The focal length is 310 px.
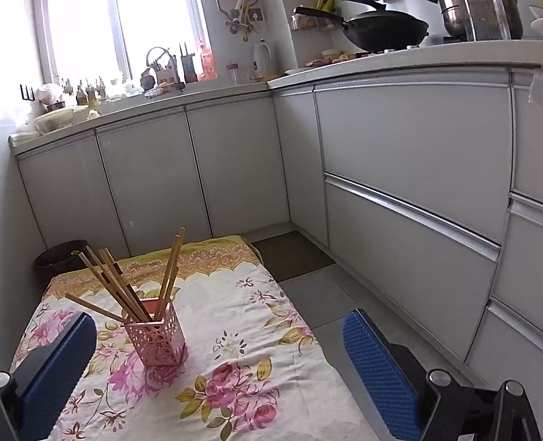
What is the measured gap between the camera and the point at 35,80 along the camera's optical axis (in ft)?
4.249

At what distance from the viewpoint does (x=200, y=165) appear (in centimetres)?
133.0

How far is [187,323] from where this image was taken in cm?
57.4

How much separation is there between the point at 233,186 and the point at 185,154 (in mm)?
271

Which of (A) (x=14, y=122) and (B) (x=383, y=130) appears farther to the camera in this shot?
(A) (x=14, y=122)

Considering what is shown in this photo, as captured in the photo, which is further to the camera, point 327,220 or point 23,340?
point 327,220

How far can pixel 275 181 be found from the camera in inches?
58.69

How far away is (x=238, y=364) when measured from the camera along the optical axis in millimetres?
456

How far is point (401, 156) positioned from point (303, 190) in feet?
2.135

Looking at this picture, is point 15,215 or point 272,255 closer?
point 15,215

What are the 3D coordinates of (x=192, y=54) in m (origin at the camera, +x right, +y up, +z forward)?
(-0.445, 1.032, 1.653)

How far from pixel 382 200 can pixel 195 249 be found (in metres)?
0.554

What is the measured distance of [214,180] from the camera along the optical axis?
54.21 inches

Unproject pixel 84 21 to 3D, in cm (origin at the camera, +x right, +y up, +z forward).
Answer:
(-114.8, 133.9, 142.0)

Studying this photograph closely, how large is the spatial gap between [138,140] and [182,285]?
781mm

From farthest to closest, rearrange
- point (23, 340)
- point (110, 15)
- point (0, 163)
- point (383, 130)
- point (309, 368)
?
point (110, 15) → point (0, 163) → point (383, 130) → point (23, 340) → point (309, 368)

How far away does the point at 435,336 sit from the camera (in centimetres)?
70.7

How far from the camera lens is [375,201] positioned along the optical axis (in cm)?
87.3

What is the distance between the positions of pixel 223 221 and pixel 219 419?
1.143m

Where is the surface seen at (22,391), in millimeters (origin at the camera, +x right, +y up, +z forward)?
(-64, -46, 52)

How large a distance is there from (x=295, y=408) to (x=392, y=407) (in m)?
0.355

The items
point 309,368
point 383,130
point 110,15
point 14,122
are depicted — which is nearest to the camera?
point 309,368

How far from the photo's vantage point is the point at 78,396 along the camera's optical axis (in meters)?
0.382
